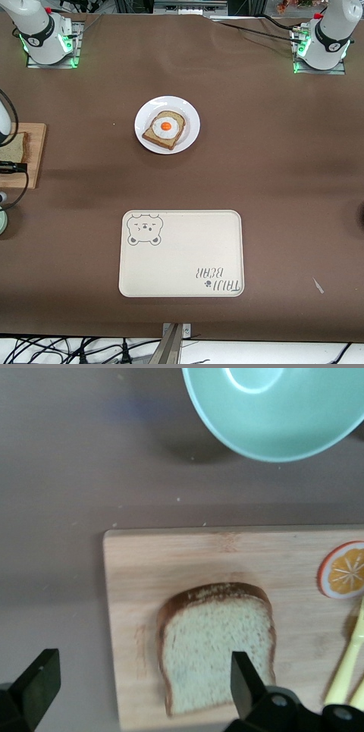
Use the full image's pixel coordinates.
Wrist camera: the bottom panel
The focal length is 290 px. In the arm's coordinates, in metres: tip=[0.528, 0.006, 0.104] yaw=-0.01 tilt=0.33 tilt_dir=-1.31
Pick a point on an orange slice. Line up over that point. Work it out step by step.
Orange slice: at (349, 568)
Spot straight below the gripper: (142, 579)
Offset right in the image ≈ 0.181 m
Offset up in the image ≈ 0.001 m
Image right, in the arm's axes = (cos(yaw), sin(yaw)) = (cos(-0.01), sin(-0.01)) = (1.000, -0.010)
Image up, in the arm's axes = (-sin(yaw), cos(yaw)) = (0.010, 1.000)
Move = offset right × image right + offset up × image up = 0.181 × (1.000, -0.010) + 0.001 × (0.010, 1.000) = (0.181, -0.001) m
Goal = tip + move = (0.528, 0.006) + (0.181, -0.001) = (0.709, 0.005) m
Distance to move = √(0.181² + (-0.001)²) = 0.181 m
Lined up before moving (within 0.02 m)? 0.181 ≥ 0.02, so no
